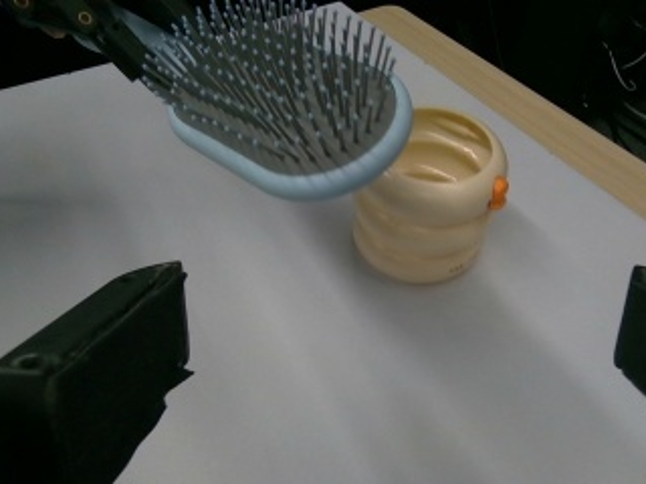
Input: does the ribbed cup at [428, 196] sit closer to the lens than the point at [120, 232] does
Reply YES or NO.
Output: YES
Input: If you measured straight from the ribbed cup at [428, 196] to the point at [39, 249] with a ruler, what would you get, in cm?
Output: 31.8 centimeters
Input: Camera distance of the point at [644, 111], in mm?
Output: 1528 millimeters
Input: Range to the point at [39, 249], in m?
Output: 0.374 meters
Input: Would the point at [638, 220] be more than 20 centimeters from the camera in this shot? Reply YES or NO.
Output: YES
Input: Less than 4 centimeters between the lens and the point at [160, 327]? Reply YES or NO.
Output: NO
